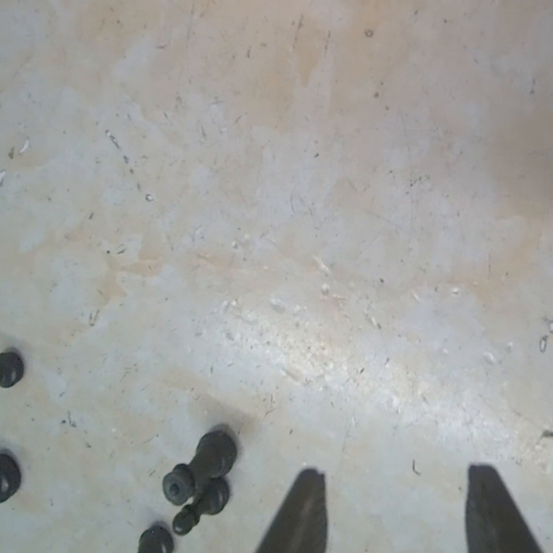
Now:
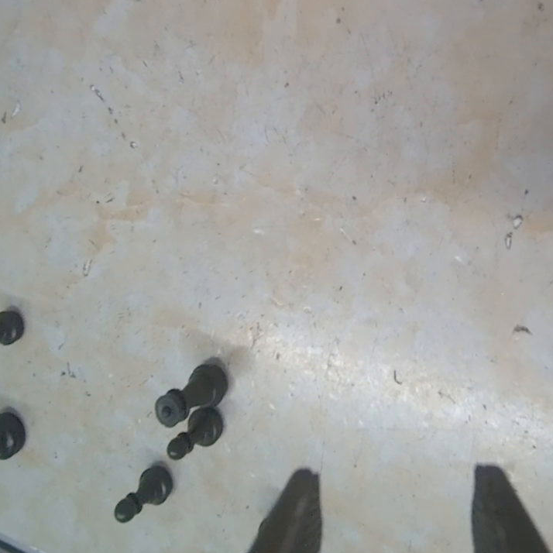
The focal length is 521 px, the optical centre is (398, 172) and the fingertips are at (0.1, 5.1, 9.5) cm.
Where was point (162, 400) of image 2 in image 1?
[169, 476]
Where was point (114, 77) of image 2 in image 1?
[131, 124]
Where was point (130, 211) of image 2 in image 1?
[142, 265]
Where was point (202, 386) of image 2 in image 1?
[210, 456]
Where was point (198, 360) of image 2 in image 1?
[206, 426]
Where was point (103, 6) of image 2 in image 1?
[123, 49]
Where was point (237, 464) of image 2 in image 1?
[242, 534]
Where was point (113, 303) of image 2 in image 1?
[119, 356]
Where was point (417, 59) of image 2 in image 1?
[459, 145]
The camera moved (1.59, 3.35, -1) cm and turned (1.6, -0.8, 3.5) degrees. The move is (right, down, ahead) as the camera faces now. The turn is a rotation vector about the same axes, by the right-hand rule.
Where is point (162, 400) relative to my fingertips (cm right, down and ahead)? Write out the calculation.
In image 1: (169, 476)
Lens distortion: small
Corrected for the turn = (169, 476) rotated by (-1.6, 0.8, -3.5) degrees = (193, 507)
Parallax in y = 507 − 400 = 107 px
Pixels from centre = 507 − 172 = 335 px
Depth = (focal length × move down − pixels from centre × move ahead) / parallax = (521 × 3.35 − 335 × (-1)) / 107 = (1745.35 − (-335)) / 107 = 2080.35 / 107 = 19.4 cm
Right of the camera ≈ -8.8 cm
Down from the camera ≈ 7.9 cm
From the fingertips = (right, down, depth) − fingertips = (-8.8, 7.9, 19.4) − (0.1, 5.1, 9.5) = (-8.9, 2.8, 9.9) cm
Would closing now pinch that exact spot? no
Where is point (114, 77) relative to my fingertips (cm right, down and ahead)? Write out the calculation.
In image 1: (131, 124)
Lens distortion: small
Corrected for the turn = (131, 124) rotated by (-1.6, 0.8, -3.5) degrees = (139, 155)
Parallax in y = 155 − 77 = 78 px
Pixels from centre = 155 − 172 = -17 px
Depth = (focal length × move down − pixels from centre × move ahead) / parallax = (521 × 3.35 − (-17) × (-1)) / 78 = (1745.35 − 17) / 78 = 1728.35 / 78 = 22.2 cm
Right of the camera ≈ -12.1 cm
Down from the camera ≈ -3.8 cm
From the fingertips = (right, down, depth) − fingertips = (-12.1, -3.8, 22.2) − (0.1, 5.1, 9.5) = (-12.2, -8.9, 12.7) cm
Would closing now pinch that exact spot? no
